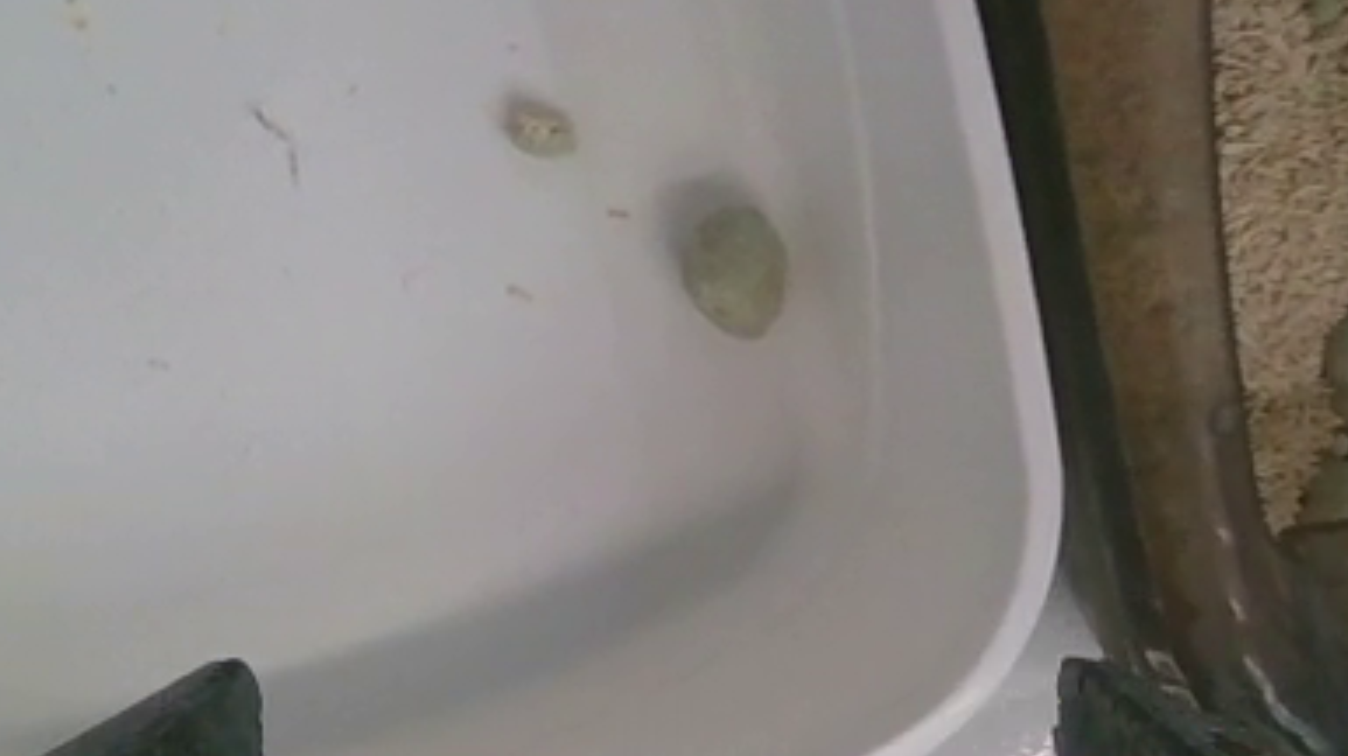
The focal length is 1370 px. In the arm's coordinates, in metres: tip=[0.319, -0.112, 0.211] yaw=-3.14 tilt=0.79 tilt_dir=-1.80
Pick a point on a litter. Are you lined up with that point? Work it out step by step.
Litter: pixel (1328, 29)
Where the gripper would land, going straight down: (488, 511)
Gap right in the image ≈ 0.218 m
Gap up in the image ≈ 0.122 m
Image right, in the arm's axes = (cos(yaw), sin(yaw)) = (cos(-3.14), sin(-3.14)) = (-1.000, -0.002)
Image up, in the arm's axes = (-sin(yaw), cos(yaw)) = (0.002, -1.000)
Move = gap right * image right + gap up * image up = 0.218 * (-1.000, -0.002) + 0.122 * (0.002, -1.000) = (-0.218, -0.122) m
Target = tip + move = (0.319, -0.112) + (-0.218, -0.122) = (0.101, -0.234) m
Distance to move = sqrt((-0.218)^2 + (-0.122)^2) = 0.250 m
Lined up (within 0.02 m)? 0.250 >= 0.02, so no
